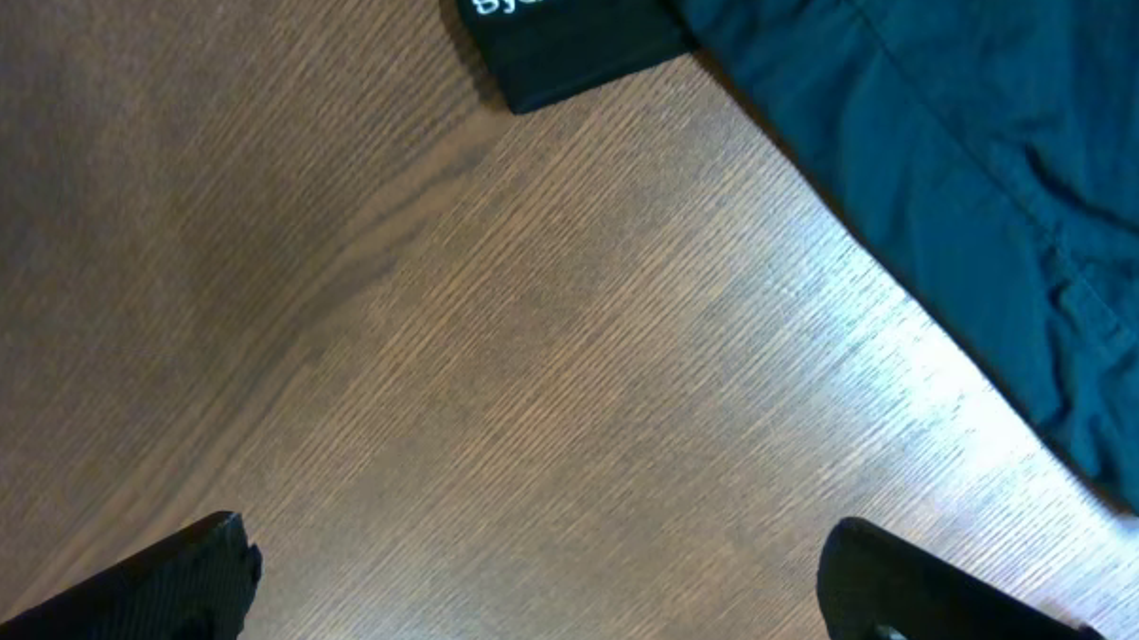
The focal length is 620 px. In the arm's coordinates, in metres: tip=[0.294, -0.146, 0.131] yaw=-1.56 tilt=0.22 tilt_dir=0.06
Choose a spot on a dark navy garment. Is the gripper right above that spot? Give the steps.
Dark navy garment: pixel (950, 95)
Spot straight below the gripper: (541, 336)
Gap right in the picture ≈ 0.142 m
Gap up in the picture ≈ 0.088 m
Picture right, in the arm's axes = (cos(yaw), sin(yaw)) = (cos(-1.56), sin(-1.56)) = (0.011, -1.000)
Picture up, in the arm's axes = (-sin(yaw), cos(yaw)) = (1.000, 0.011)
Move = gap right · picture right + gap up · picture up = 0.142 · (0.011, -1.000) + 0.088 · (1.000, 0.011) = (0.090, -0.141) m
Target = tip + move = (0.294, -0.146) + (0.090, -0.141) = (0.384, -0.287) m
Length of the move = √(0.090² + (-0.141)²) = 0.167 m
Lined up (within 0.02 m)? 0.167 ≥ 0.02, so no
